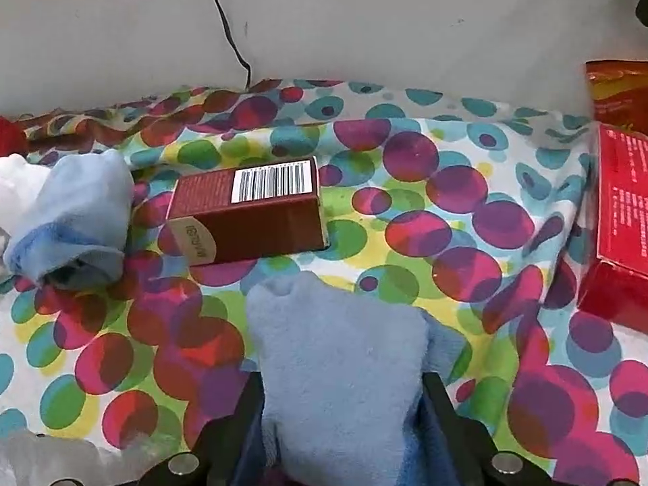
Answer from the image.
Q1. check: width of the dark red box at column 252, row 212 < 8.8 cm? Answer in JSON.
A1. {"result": true}

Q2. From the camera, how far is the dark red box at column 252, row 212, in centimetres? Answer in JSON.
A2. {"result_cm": 15.5}

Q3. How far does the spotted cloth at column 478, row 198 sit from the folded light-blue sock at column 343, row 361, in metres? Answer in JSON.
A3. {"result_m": 0.124}

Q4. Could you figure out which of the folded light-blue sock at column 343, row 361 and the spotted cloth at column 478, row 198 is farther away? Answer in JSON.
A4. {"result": "spotted cloth"}

